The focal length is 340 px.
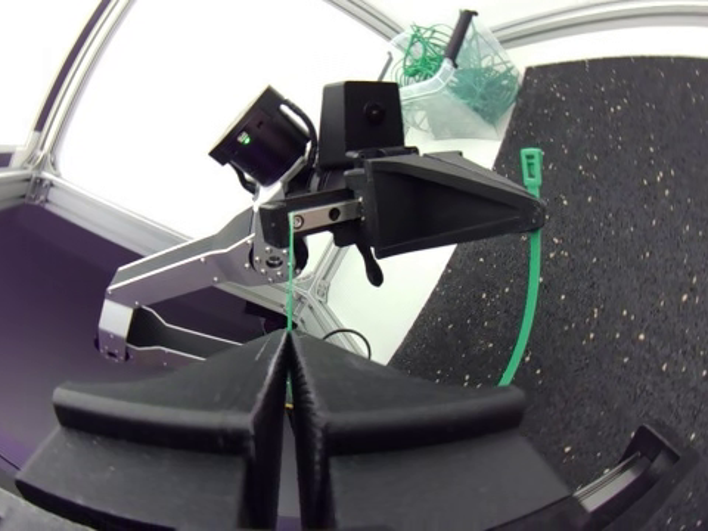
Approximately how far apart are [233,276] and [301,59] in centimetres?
62.6

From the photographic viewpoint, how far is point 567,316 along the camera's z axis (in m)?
0.308

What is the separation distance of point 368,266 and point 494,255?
245 millimetres

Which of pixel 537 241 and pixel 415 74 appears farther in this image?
pixel 415 74

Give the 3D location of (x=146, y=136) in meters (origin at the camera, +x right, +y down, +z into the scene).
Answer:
(-0.443, -0.284, 0.590)

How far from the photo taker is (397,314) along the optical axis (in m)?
0.570

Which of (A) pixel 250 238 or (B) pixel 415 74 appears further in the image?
(B) pixel 415 74

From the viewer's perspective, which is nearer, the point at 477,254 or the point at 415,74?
the point at 477,254

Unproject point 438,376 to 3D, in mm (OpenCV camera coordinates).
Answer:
(118, 148, 426)

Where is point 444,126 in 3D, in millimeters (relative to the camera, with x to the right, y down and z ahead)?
(177, -253, 571)

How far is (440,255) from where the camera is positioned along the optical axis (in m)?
0.537

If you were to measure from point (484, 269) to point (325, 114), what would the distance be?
326mm

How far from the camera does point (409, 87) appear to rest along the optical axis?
45.3 cm

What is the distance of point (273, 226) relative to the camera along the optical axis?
5.84 inches

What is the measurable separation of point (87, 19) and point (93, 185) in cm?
39.7

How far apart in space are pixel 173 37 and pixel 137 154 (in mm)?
287

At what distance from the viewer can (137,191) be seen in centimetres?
61.8

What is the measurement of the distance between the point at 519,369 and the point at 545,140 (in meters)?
0.309

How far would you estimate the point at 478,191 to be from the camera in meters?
0.131

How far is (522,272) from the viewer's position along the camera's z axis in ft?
1.250

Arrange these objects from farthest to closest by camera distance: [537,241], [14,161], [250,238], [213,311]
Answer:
[213,311] → [14,161] → [250,238] → [537,241]

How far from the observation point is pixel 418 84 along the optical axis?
427mm

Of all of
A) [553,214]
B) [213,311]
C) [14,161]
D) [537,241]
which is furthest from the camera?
[213,311]
